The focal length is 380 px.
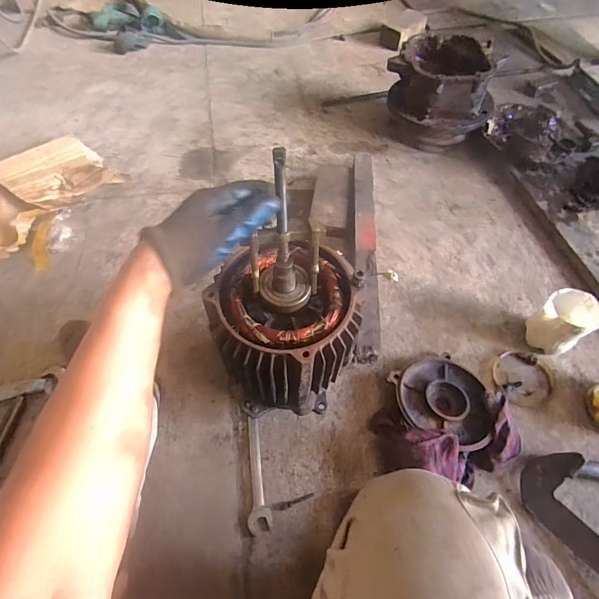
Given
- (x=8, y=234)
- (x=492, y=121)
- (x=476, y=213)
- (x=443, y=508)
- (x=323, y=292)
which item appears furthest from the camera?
(x=492, y=121)

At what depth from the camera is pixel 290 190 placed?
106.7 centimetres

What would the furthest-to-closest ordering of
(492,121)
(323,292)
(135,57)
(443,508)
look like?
(135,57), (492,121), (323,292), (443,508)

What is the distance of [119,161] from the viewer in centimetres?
111.7

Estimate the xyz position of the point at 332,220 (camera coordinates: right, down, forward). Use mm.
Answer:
(82, -198, 951)

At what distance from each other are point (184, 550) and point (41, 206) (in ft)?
2.746

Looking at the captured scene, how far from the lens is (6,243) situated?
0.902 metres

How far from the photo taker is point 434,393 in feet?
2.329

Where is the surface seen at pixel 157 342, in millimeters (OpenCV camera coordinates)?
(-120, 37, 321)

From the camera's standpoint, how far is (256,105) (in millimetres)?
1254

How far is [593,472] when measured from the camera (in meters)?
0.656

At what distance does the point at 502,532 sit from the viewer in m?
0.257

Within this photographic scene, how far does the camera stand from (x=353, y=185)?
1.002 metres

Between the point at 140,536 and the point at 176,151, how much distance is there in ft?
3.257

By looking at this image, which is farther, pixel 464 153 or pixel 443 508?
pixel 464 153

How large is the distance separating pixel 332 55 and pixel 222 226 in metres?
1.395

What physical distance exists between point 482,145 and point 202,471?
3.738 feet

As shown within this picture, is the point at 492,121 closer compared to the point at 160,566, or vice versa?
the point at 160,566

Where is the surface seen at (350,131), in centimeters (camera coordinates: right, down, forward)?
(16.1, -52.9, 119.8)

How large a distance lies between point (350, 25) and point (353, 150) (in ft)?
2.710

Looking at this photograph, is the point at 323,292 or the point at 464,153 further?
the point at 464,153

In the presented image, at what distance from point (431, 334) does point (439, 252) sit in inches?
9.27

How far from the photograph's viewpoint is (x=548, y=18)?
1.618 m
